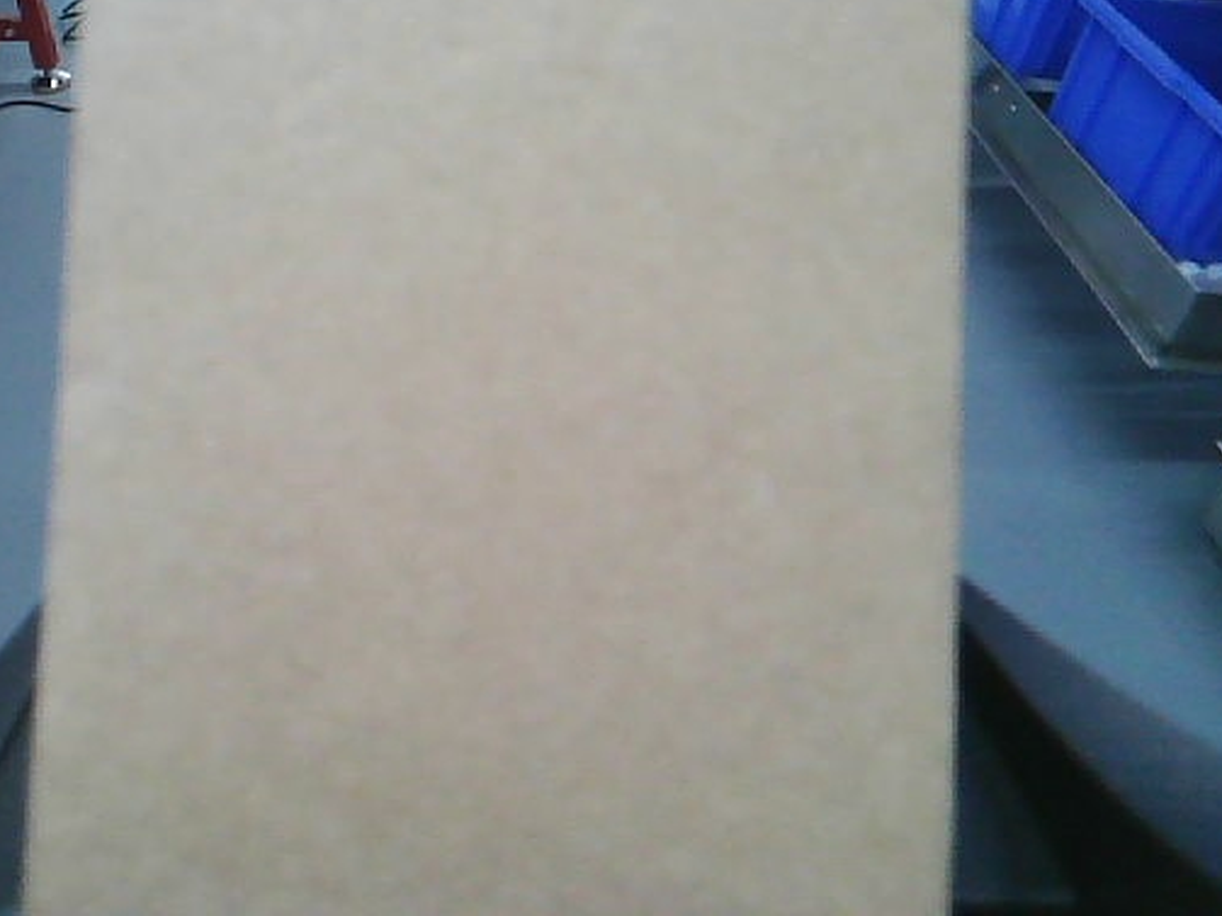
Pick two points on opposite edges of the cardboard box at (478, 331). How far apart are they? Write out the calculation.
Real size ≈ 5.3 cm
Edge pixels: (64, 325), (960, 340)
Apparent size = √((960 − 64)² + (340 − 325)²) = 896 px
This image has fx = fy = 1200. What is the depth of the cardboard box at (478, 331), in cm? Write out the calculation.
Distance = focal length × real size ÷ apparent size = 1200 × 5.3 ÷ 896 = 7.1 cm
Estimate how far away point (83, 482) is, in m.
0.071
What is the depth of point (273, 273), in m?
0.069
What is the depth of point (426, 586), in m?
0.070
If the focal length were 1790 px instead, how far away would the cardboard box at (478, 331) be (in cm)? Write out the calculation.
Distance = focal length × real size ÷ apparent size = 1790 × 5.3 ÷ 896 = 10.6 cm
